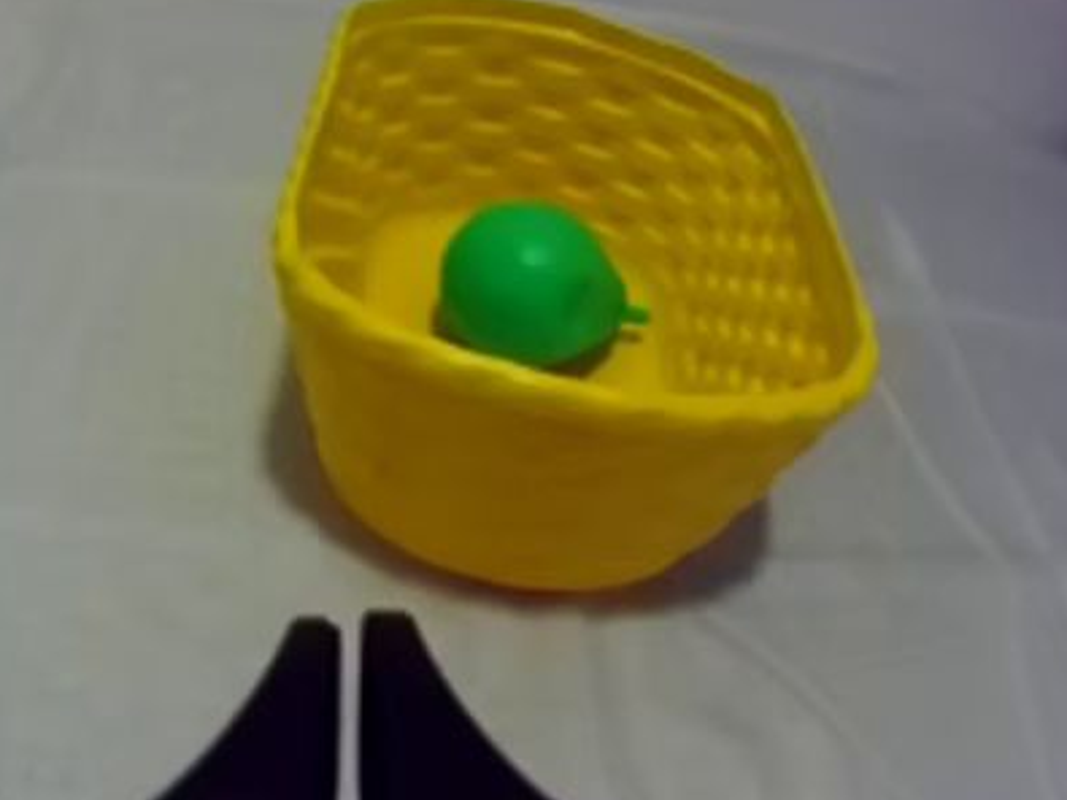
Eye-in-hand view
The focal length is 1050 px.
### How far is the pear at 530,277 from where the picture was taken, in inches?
I'd estimate 13.9 in.

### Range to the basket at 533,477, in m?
Depth: 0.274 m.

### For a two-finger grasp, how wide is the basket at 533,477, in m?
About 0.166 m.

